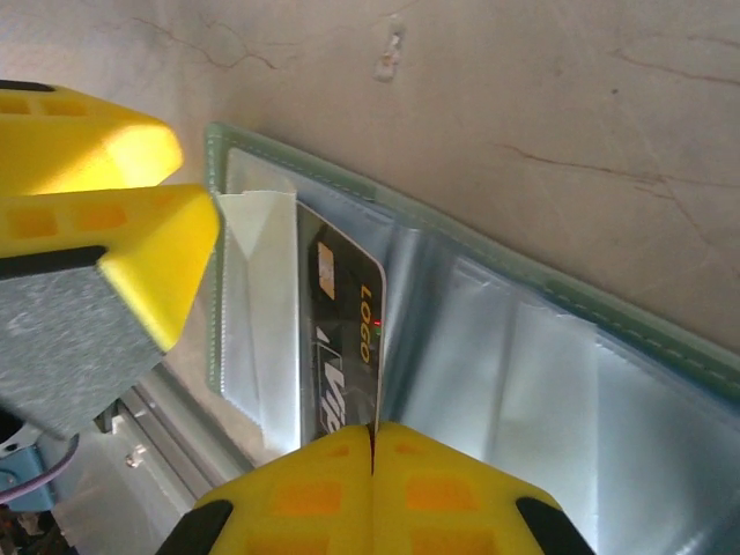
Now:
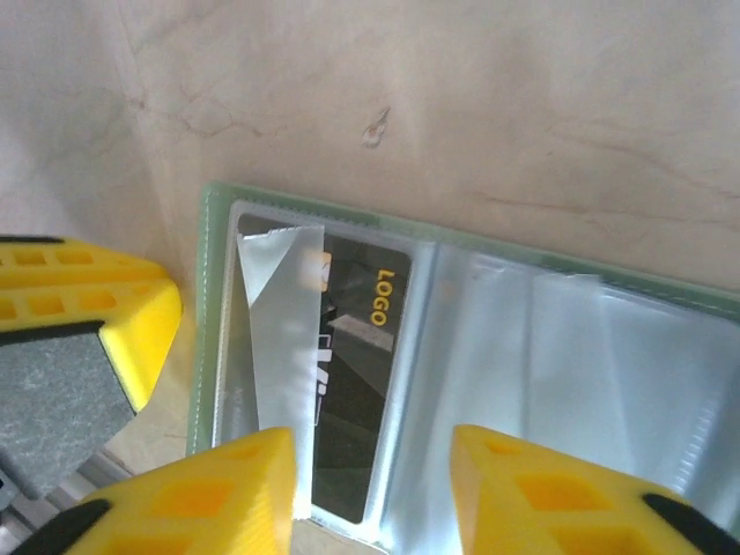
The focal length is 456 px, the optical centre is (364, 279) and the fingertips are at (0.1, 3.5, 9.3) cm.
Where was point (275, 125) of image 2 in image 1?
[287, 55]
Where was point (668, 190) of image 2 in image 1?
out of view
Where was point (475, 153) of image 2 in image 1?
[511, 89]
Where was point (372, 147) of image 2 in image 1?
[387, 81]
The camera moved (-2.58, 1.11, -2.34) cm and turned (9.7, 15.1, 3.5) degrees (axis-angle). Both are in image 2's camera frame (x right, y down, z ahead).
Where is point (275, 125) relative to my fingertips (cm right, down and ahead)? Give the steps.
Same point in image 1: (287, 55)
Lens distortion: small
Without the rotation = (287, 55) rotated by (-9.7, -15.1, -3.5) degrees = (152, 139)
Shift in x = 152 − 275 = -123 px
Pixels from centre = 152 − 364 = -212 px
Depth = (focal length × move right − pixels from centre × move ahead) / shift = (456 × (-2.58) − (-212) × (-2.34)) / (-123) = (-1176.48 − 496.08) / (-123) = -1672.56 / (-123) = 13.6 cm
Right of the camera = (x − centre x) × depth / focal length = (275 − 364) × 13.6 / 456 = -2.7 cm
Down from the camera = (y − centre y) × depth / focal length = (125 − 279) × 13.6 / 456 = -4.6 cm
Offset = (right, down, depth) − fingertips = (-2.7, -4.6, 13.6) − (0.1, 3.5, 9.3) = (-2.8, -8.1, 4.3) cm
Would closing now pinch that exact spot? no
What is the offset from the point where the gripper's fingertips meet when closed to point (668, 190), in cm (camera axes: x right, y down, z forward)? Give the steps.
Same point in image 1: out of view, so can't triangulate
Estimated depth ≈ 9.7 cm
Right of the camera = (x − centre x) × depth / focal length = (668 − 364) × 9.7 / 456 = 6.5 cm
Down from the camera = (y − centre y) × depth / focal length = (190 − 279) × 9.7 / 456 = -1.9 cm
Offset = (right, down, depth) − fingertips = (6.5, -1.9, 9.7) − (0.1, 3.5, 9.3) = (6.4, -5.4, 0.4) cm
Would closing now pinch that exact spot? no
